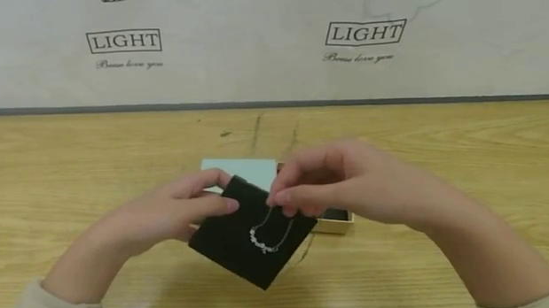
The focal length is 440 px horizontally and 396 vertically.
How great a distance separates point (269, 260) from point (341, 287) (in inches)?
5.48

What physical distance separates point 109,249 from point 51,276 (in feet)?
0.166

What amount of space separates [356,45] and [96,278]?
453 mm

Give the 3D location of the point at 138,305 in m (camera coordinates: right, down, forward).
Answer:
(-0.143, 0.181, 0.444)

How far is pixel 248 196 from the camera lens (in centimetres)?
38.8

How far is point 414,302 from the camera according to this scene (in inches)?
18.98

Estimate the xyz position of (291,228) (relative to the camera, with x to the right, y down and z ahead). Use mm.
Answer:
(14, 71, 384)

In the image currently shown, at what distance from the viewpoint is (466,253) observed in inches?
12.57

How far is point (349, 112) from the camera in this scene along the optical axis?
66.9cm

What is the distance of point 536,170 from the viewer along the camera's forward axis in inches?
24.38

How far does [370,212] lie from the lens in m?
0.325

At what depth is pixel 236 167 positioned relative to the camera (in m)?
0.528

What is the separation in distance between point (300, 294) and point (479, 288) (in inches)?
7.69

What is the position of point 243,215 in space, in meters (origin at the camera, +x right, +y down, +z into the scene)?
(-0.026, 0.059, 0.386)

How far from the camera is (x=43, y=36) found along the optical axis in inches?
21.09

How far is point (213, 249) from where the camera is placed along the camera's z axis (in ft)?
1.257

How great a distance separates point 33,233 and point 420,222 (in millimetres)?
420
